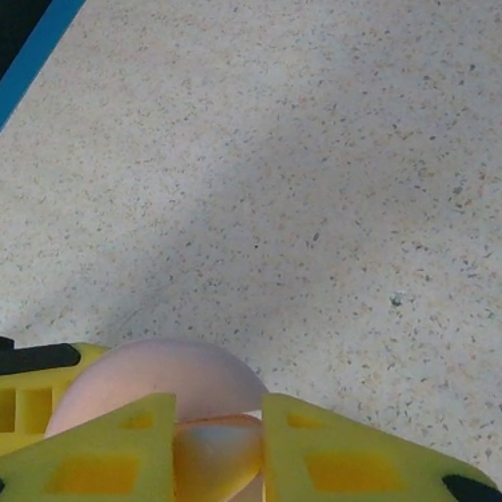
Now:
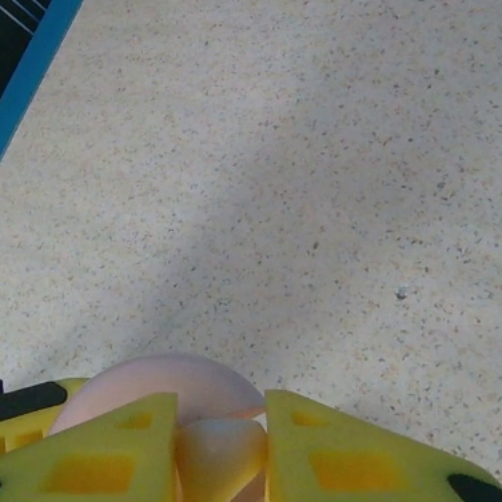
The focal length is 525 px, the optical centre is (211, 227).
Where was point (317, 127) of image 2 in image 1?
[336, 112]
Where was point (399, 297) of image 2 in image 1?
[394, 303]
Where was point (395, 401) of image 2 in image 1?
[373, 411]
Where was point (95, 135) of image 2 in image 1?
[110, 93]
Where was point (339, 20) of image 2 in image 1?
[377, 0]
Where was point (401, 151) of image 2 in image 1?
[420, 148]
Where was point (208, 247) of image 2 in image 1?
[207, 224]
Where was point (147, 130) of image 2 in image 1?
[163, 94]
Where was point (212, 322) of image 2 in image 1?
[200, 301]
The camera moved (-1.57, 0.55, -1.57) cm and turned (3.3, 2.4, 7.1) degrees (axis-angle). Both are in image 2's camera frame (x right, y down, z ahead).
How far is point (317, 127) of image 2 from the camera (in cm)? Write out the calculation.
Same point in image 1: (336, 112)
Lens distortion: small
Without the rotation = (336, 112) rotated by (-3.3, -2.4, -7.1) degrees = (299, 131)
Disparity in x = 299 - 317 = -18 px
Pixels from centre = 299 - 211 = 88 px
Depth = (focal length * move right - pixels from centre * move ahead) / disparity = (525 * (-1.57) - 88 * (-1.57)) / (-18) = (-824.25 - (-138.16)) / (-18) = -686.09 / (-18) = 38.1 cm
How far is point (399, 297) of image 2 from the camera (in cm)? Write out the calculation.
Same point in image 1: (394, 303)
Lens distortion: small
Without the rotation = (394, 303) rotated by (-3.3, -2.4, -7.1) degrees = (381, 311)
Disparity in x = 381 - 399 = -18 px
Pixels from centre = 381 - 211 = 170 px
Depth = (focal length * move right - pixels from centre * move ahead) / disparity = (525 * (-1.57) - 170 * (-1.57)) / (-18) = (-824.25 - (-266.9)) / (-18) = -557.35 / (-18) = 31.0 cm
